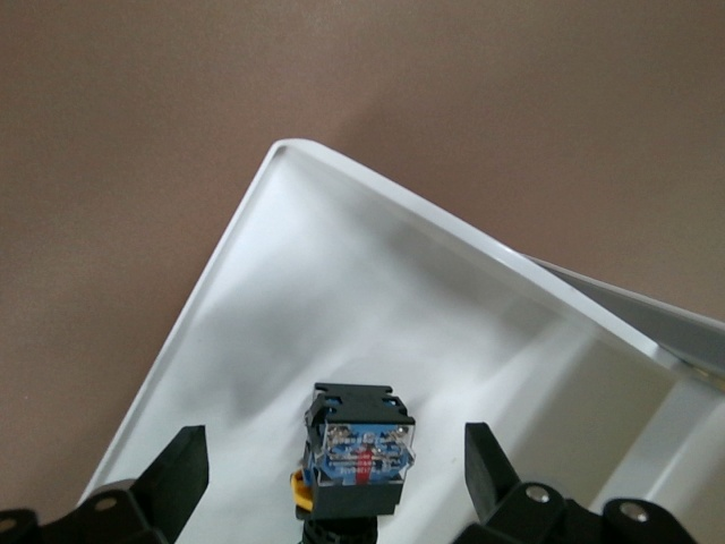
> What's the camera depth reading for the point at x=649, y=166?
Approximately 0.28 m
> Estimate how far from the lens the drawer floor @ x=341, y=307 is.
Approximately 0.17 m
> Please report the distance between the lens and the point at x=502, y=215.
Approximately 0.26 m
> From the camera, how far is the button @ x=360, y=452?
Approximately 0.15 m
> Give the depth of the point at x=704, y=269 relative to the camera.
Approximately 0.31 m
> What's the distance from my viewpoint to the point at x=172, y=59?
Approximately 0.20 m
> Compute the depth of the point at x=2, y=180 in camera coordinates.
Approximately 0.19 m
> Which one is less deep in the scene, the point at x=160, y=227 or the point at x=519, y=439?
The point at x=519, y=439
